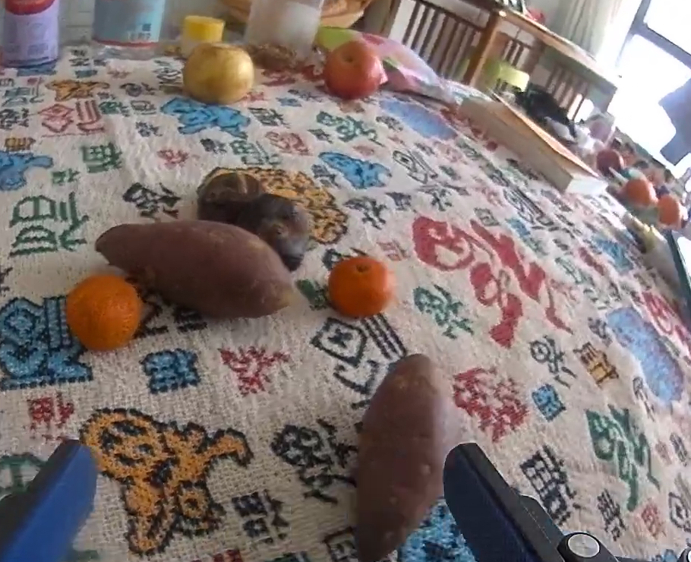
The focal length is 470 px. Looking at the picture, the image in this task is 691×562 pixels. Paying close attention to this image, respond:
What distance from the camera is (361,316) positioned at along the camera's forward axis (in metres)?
0.24

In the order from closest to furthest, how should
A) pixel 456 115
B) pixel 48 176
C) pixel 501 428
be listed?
pixel 501 428
pixel 48 176
pixel 456 115

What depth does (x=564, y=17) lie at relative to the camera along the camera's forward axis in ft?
9.15

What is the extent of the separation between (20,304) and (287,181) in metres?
0.20

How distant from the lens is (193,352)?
0.19 m

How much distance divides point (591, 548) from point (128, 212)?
25.6cm

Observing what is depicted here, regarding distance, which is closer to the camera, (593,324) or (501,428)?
(501,428)

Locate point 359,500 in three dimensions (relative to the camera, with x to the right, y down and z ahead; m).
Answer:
(0.007, 0.073, 0.145)

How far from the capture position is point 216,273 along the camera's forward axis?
19.0 cm

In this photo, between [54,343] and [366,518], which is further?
[54,343]

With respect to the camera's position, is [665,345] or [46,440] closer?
[46,440]

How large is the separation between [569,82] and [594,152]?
2480 millimetres

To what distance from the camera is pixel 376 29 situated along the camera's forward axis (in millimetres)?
2345

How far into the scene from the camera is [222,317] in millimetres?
202

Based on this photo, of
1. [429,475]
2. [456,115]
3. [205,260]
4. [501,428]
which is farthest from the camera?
[456,115]

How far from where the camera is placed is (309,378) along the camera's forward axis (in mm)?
200

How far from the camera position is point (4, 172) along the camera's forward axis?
0.23 m

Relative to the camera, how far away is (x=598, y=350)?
0.30 m

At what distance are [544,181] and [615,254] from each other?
0.421 feet

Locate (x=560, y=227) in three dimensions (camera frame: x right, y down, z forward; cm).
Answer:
(21.8, -5.6, 43.8)

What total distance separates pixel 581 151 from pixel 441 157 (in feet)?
2.06

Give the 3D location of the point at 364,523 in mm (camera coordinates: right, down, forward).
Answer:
(9, 79, 140)

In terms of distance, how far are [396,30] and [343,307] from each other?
2.48m
